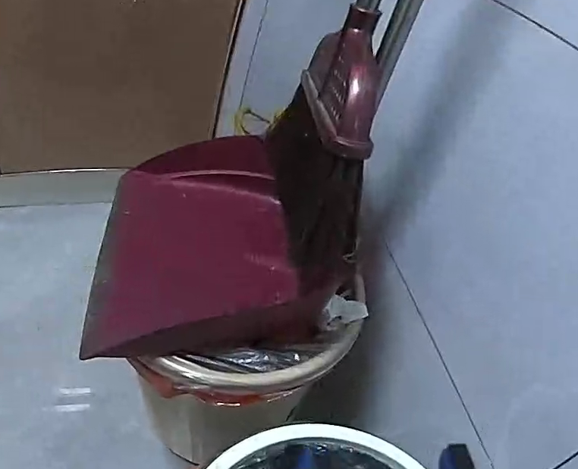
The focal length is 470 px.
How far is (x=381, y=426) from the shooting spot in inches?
20.41

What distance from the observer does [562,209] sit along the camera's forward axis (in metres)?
0.287

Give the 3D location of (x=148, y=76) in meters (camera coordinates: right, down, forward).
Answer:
(-0.258, -0.291, 0.783)

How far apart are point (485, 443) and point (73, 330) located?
24.84 inches

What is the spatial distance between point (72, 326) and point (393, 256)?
1.720 ft

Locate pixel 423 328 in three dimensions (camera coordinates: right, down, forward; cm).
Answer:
(13.5, 9.4, 44.8)

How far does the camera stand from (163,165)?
547 millimetres

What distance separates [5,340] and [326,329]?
0.554 metres

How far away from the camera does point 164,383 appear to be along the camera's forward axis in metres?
0.386

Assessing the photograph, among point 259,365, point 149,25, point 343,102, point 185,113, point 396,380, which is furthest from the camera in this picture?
point 185,113

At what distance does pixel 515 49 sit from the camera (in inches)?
13.20

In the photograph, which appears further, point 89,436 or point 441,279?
point 89,436

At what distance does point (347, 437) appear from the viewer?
369mm

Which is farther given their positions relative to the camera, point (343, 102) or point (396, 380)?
point (396, 380)

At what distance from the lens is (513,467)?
12.08 inches

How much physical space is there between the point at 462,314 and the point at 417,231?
0.362 feet

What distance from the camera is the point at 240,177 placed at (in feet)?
1.832

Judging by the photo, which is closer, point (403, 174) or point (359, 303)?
point (359, 303)

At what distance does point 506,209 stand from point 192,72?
0.636 metres

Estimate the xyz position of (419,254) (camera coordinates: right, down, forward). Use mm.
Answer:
(133, 19, 463)

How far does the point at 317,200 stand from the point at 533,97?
0.186 m

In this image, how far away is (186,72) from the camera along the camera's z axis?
796 millimetres

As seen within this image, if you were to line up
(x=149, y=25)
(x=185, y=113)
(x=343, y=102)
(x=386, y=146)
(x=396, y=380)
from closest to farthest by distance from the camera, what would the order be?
(x=343, y=102)
(x=396, y=380)
(x=386, y=146)
(x=149, y=25)
(x=185, y=113)
